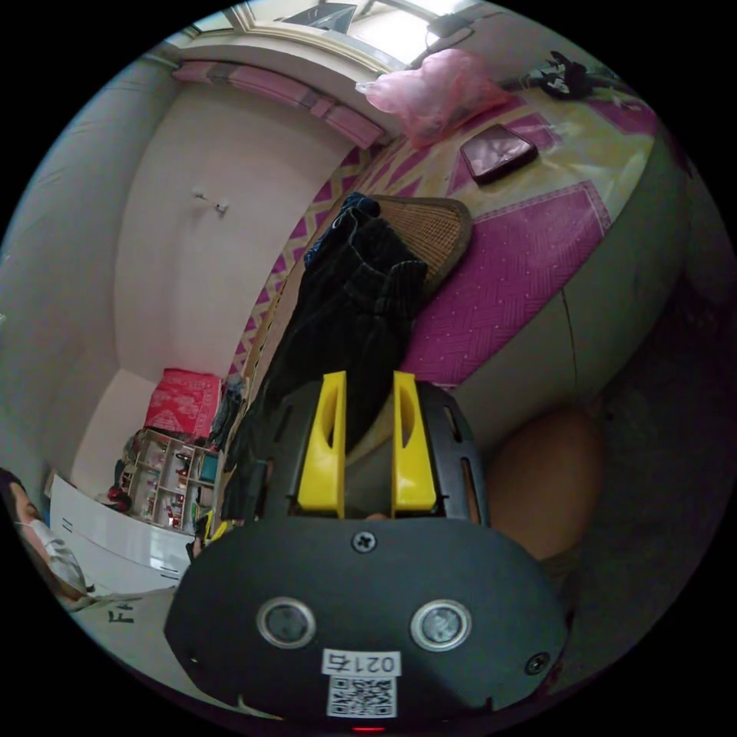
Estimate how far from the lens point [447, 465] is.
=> 0.07 metres.
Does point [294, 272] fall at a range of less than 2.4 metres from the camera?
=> Yes.
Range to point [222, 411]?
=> 0.87 metres.
